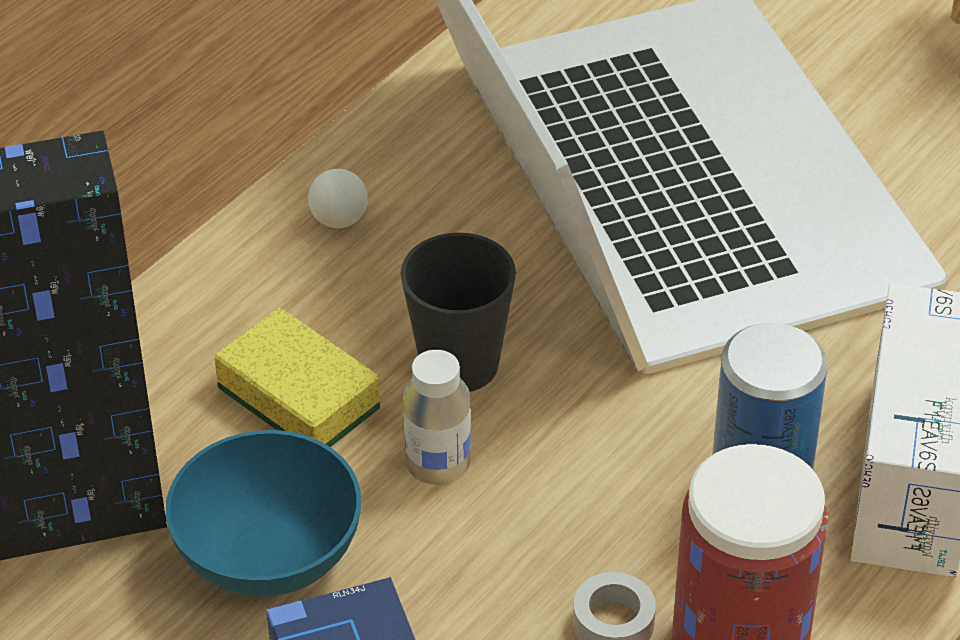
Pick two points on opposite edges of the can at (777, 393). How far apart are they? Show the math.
Actual size ≈ 6.4 cm
Endpoints: (719, 385), (822, 400)
Size in pixels = √((822 - 719)² + (400 - 385)²) = 104 px
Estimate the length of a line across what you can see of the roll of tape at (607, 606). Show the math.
Actual size ≈ 5.0 cm
Endpoints: (574, 606), (655, 606)
Size in pixels = 655 - 574 = 81 px
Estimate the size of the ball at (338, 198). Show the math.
Actual size ≈ 4.2 cm
Endpoints: (308, 198), (367, 198)
Size in pixels = 367 - 308 = 59 px
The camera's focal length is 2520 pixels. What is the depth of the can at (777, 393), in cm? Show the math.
Depth = focal length · actual size / size in pixels = 2520 · 6.4 / 104 = 155.1 cm
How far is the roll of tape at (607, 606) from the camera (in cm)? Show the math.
Depth = focal length · actual size / size in pixels = 2520 · 5.0 / 81 = 155.6 cm
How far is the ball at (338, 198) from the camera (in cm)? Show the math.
Depth = focal length · actual size / size in pixels = 2520 · 4.2 / 59 = 179.4 cm
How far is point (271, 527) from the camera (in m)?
1.625
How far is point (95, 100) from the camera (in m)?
3.354
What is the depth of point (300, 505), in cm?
163.2
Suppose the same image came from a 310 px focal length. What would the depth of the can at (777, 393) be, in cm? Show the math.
Depth = focal length · actual size / size in pixels = 310 · 6.4 / 104 = 19.1 cm
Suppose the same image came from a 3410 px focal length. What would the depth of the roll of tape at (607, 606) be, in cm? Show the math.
Depth = focal length · actual size / size in pixels = 3410 · 5.0 / 81 = 210.5 cm
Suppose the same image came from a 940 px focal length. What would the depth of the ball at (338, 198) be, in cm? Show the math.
Depth = focal length · actual size / size in pixels = 940 · 4.2 / 59 = 66.9 cm
